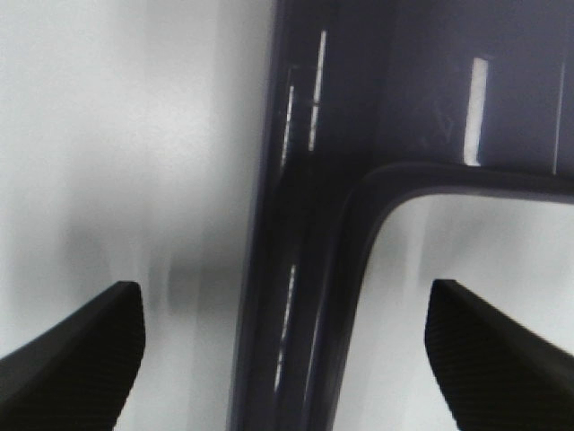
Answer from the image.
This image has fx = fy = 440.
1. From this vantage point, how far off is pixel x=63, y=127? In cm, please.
Depth: 13.2cm.
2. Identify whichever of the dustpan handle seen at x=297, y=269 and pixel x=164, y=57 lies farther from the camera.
The dustpan handle seen at x=297, y=269 is further away.
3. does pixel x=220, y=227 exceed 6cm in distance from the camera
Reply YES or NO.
YES
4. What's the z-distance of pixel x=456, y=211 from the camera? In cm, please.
Pixel x=456, y=211 sits about 15.2cm away.
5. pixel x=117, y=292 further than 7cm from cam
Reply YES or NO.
YES
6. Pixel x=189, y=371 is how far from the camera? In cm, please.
It's roughly 16.4cm from the lens.
